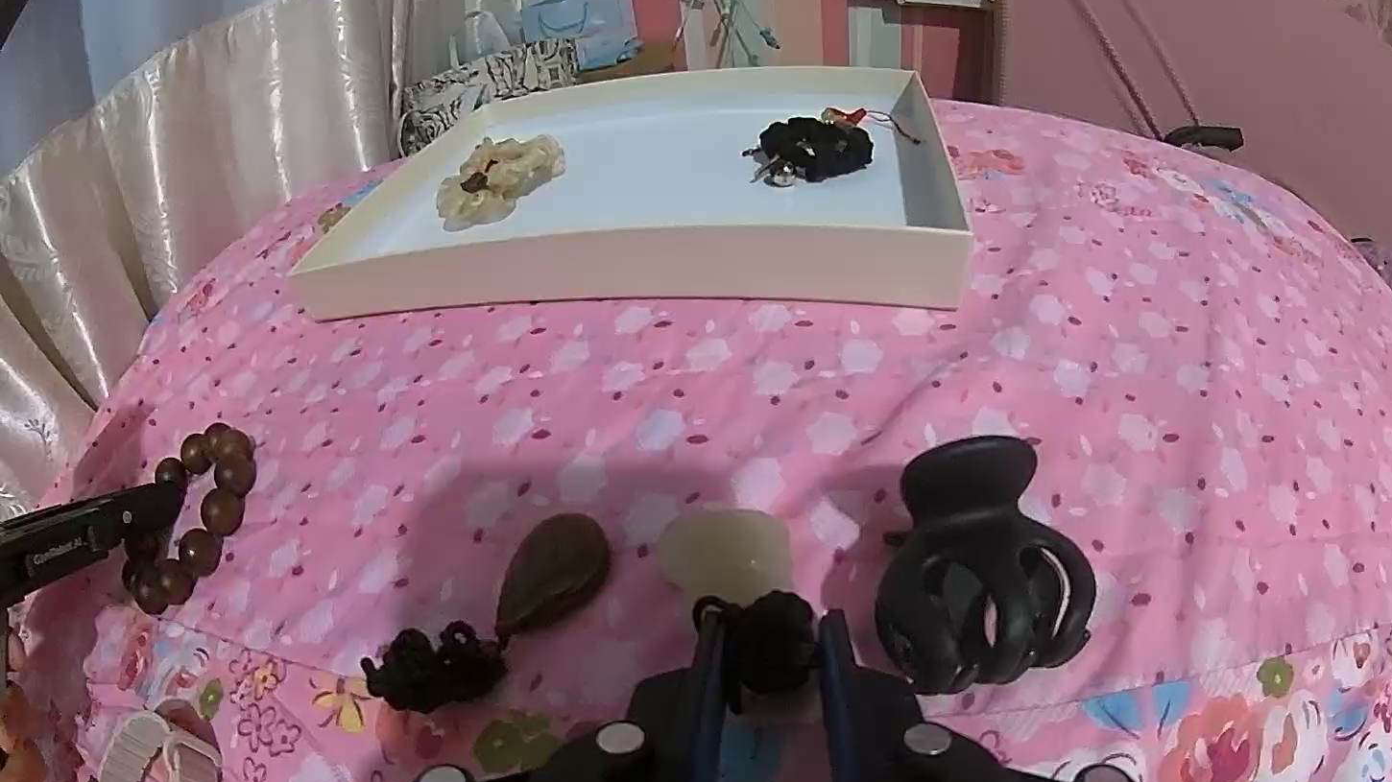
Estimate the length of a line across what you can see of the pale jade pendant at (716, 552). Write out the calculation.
Actual span ≈ 3.6 cm
Opposite edges: (655, 546), (792, 560)
Span in the image = √((792 - 655)² + (560 - 546)²) = 138 px
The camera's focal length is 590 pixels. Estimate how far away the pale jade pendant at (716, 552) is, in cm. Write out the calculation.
Distance from the camera = focal length × actual span / span in the image = 590 × 3.6 / 138 = 15.4 cm
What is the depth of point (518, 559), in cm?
15.0
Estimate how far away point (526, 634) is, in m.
0.14
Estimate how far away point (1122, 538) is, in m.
0.14
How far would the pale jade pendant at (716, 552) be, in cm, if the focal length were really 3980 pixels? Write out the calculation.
Distance from the camera = focal length × actual span / span in the image = 3980 × 3.6 / 138 = 103.8 cm
